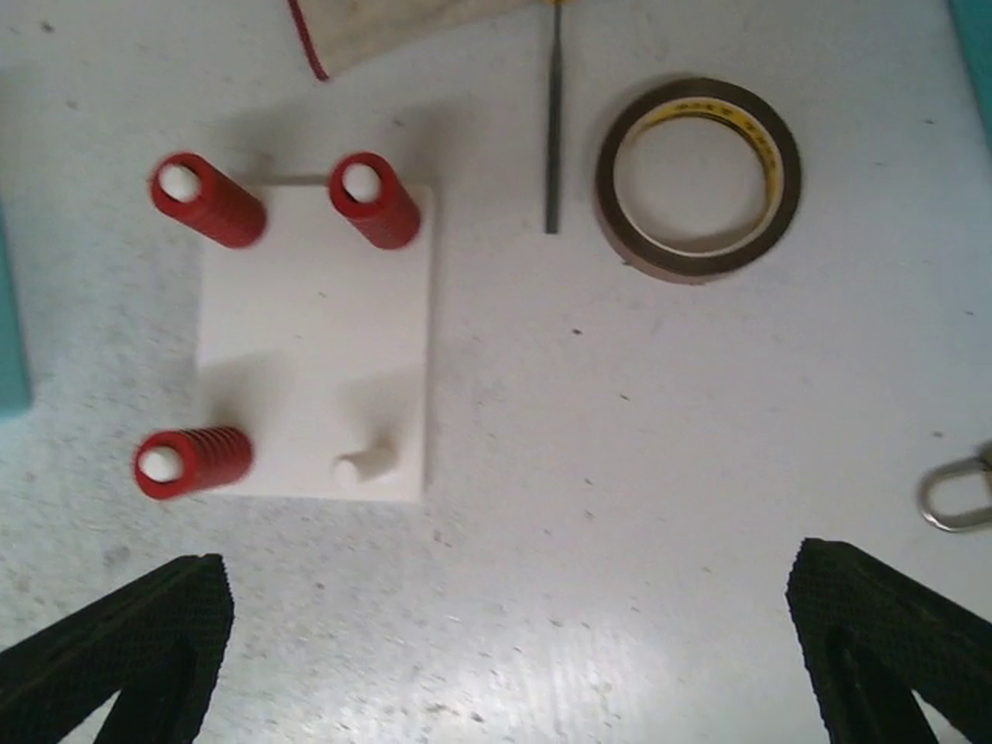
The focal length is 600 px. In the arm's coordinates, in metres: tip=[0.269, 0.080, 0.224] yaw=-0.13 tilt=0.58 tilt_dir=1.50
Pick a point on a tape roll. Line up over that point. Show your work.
Tape roll: pixel (718, 101)
Going straight down, the gripper lands at: (519, 481)
Error right in the picture ≈ 0.101 m
Error up in the picture ≈ 0.187 m
Picture right, in the arm's axes = (cos(yaw), sin(yaw)) = (cos(-0.13), sin(-0.13)) = (0.992, -0.130)
Picture up, in the arm's axes = (-sin(yaw), cos(yaw)) = (0.130, 0.992)
Move = error right × picture right + error up × picture up = 0.101 × (0.992, -0.130) + 0.187 × (0.130, 0.992) = (0.125, 0.172) m
Goal = tip + move = (0.269, 0.080) + (0.125, 0.172) = (0.394, 0.252) m
Length of the move = √(0.125² + 0.172²) = 0.213 m
Lined up before the move (within 0.02 m)? 0.213 ≥ 0.02, so no
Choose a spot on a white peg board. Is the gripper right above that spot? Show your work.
White peg board: pixel (315, 316)
Going straight down, the gripper lands at: (519, 481)
Error right in the picture ≈ -0.102 m
Error up in the picture ≈ 0.083 m
Picture right, in the arm's axes = (cos(yaw), sin(yaw)) = (cos(-0.13), sin(-0.13)) = (0.992, -0.130)
Picture up, in the arm's axes = (-sin(yaw), cos(yaw)) = (0.130, 0.992)
Move = error right × picture right + error up × picture up = -0.102 × (0.992, -0.130) + 0.083 × (0.130, 0.992) = (-0.090, 0.096) m
Goal = tip + move = (0.269, 0.080) + (-0.090, 0.096) = (0.179, 0.176) m
Length of the move = √((-0.090)² + 0.096²) = 0.132 m
Lined up (within 0.02 m)? 0.132 ≥ 0.02, so no
